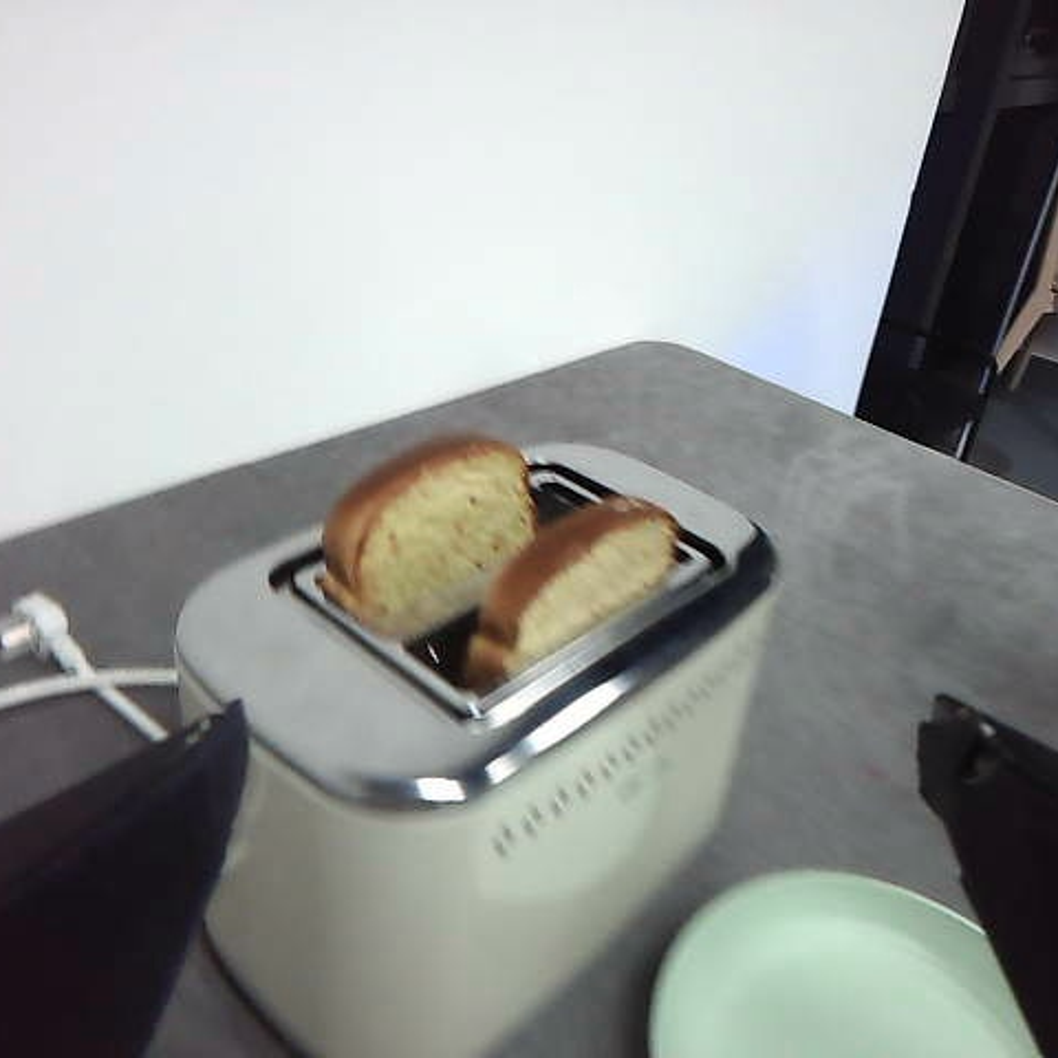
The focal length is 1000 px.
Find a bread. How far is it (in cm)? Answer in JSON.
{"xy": [424, 530], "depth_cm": 41.0}
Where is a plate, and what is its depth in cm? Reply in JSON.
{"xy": [805, 964], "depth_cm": 47.9}
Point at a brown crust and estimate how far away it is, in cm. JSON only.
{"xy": [349, 519], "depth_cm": 38.9}
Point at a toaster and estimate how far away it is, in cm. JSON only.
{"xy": [444, 843], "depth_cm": 33.1}
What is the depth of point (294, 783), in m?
0.334
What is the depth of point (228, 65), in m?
0.675
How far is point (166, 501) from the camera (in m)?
0.767
